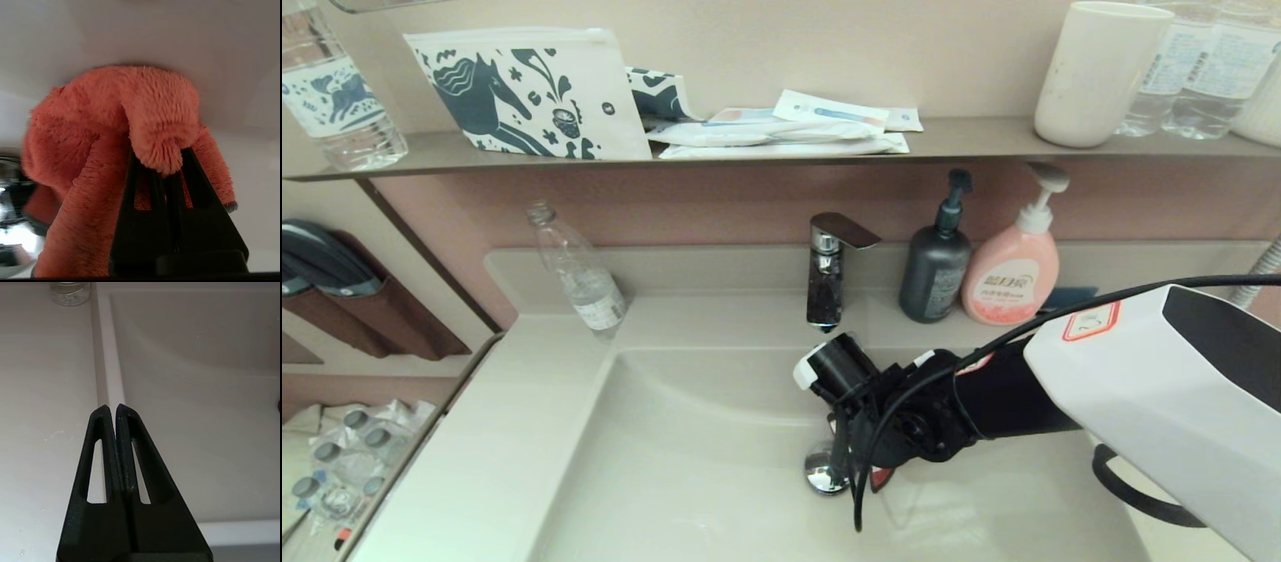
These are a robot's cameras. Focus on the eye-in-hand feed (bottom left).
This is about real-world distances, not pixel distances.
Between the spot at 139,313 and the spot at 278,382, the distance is 240 millimetres.
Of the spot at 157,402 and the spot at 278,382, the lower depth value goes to the spot at 157,402.
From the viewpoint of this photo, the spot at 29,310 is 437 millimetres away.
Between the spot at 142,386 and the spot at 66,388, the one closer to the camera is the spot at 66,388.
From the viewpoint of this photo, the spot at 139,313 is 411 millimetres away.
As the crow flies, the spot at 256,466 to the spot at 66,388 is 245 millimetres.
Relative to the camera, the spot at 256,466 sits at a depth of 374 millimetres.
